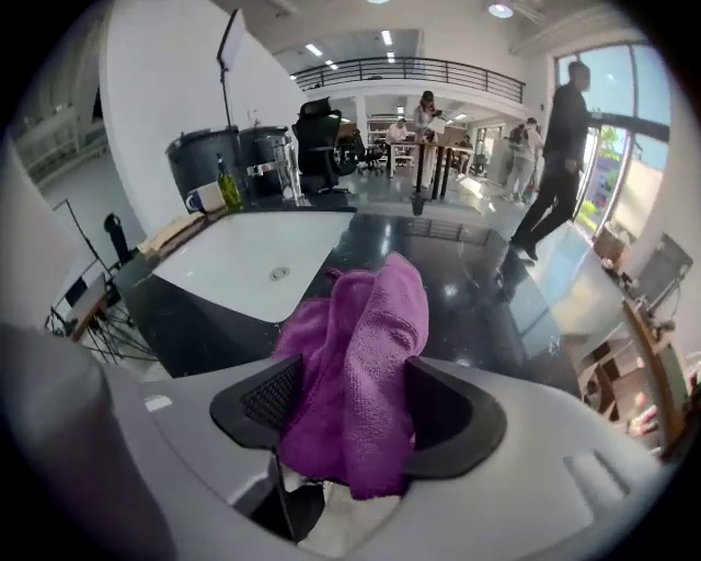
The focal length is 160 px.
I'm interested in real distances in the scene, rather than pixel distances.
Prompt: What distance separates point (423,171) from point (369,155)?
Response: approx. 228.7 centimetres

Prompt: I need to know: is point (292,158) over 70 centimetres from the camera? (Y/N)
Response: N

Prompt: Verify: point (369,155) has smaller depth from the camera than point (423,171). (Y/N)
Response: N

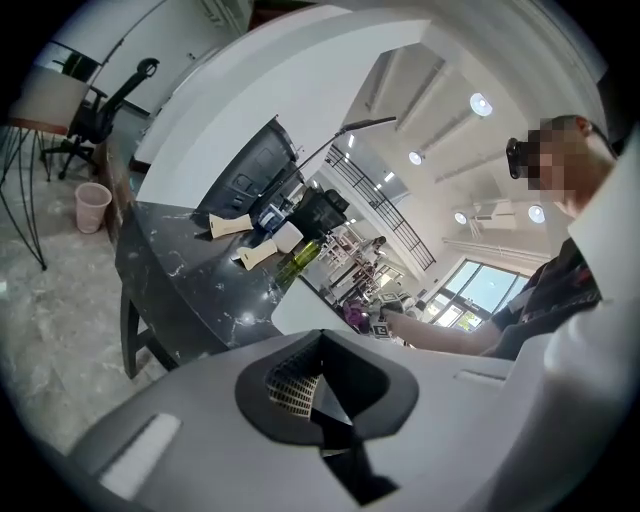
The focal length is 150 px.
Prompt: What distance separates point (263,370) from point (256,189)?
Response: approx. 137.7 centimetres

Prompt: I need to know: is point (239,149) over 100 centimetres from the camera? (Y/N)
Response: N

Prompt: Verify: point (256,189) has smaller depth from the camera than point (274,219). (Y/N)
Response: N

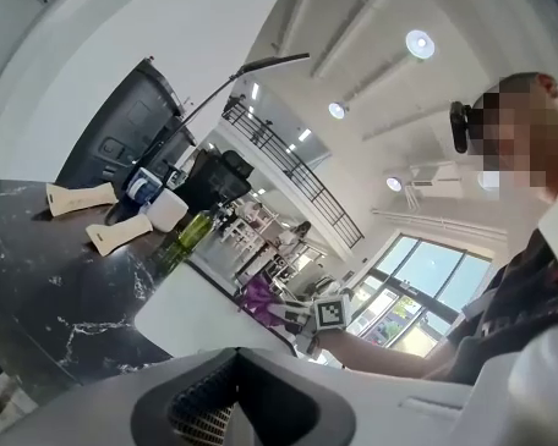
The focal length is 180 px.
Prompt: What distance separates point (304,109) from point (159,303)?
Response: approx. 620.8 centimetres

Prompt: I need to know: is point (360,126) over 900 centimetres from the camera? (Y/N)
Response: N

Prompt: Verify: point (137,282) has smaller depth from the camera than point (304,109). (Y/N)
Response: Y

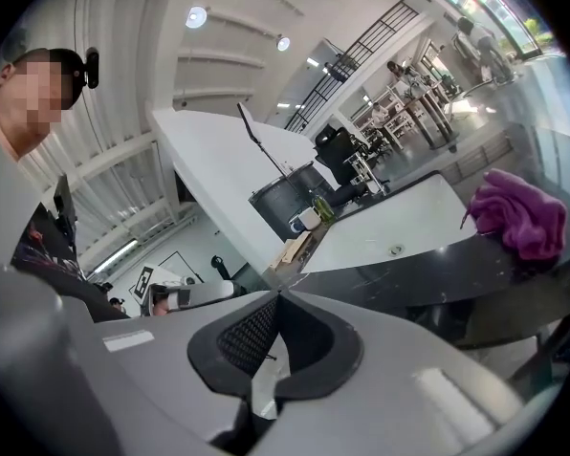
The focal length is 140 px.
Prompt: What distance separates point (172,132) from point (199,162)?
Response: approx. 46.4 centimetres

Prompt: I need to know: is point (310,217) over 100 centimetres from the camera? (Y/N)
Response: N

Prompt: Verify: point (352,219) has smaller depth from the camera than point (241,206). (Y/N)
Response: Y

